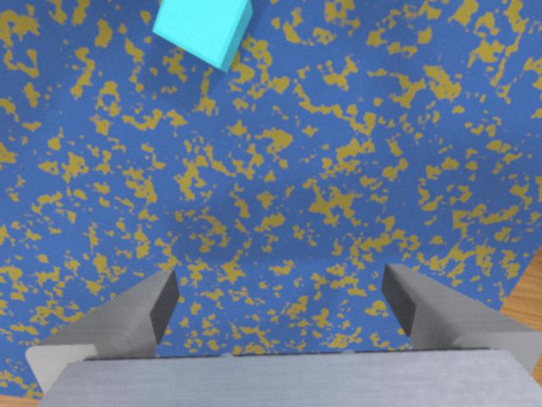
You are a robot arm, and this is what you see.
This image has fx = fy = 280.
I'm trying to aim at pixel (404, 348) — tell me the sideways and up/down shift. Answer in a sentence.
Translate 3.4 inches to the right and 3.1 inches down.
I'm trying to aim at the cube — tell me the sideways and up/down shift. Answer in a sentence.
Translate 1.1 inches to the left and 4.1 inches up.
I'm trying to aim at pixel (80, 80) — tell me the sideways and up/down shift. Answer in a sentence.
Translate 3.5 inches to the left and 3.4 inches up.
I'm trying to aim at pixel (256, 199) — tell me the sideways and up/down shift. Answer in a sentence.
Translate 0.5 inches to the left and 1.2 inches up.
Can you tell how far the cube is from the camera? Tell me briefly.
Looks like 3.8 inches.
Project the fingertip-to-pixel (404, 348) vector onto the approach axis: how long is it? Tell me briefly.
Approx. 1.1 inches.
